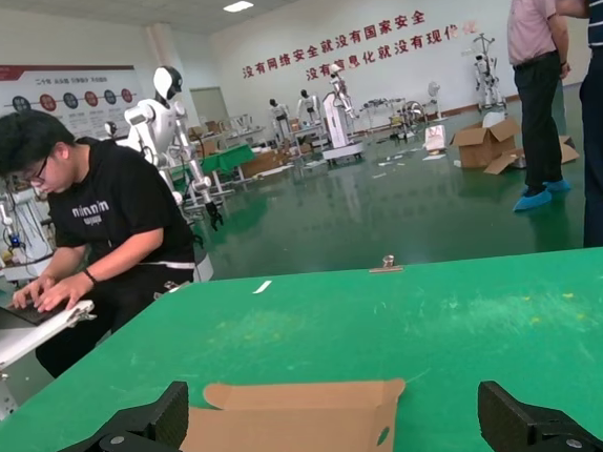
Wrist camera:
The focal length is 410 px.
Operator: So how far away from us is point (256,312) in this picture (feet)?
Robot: 3.0
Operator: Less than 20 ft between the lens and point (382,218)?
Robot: yes
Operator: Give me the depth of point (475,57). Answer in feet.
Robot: 20.8
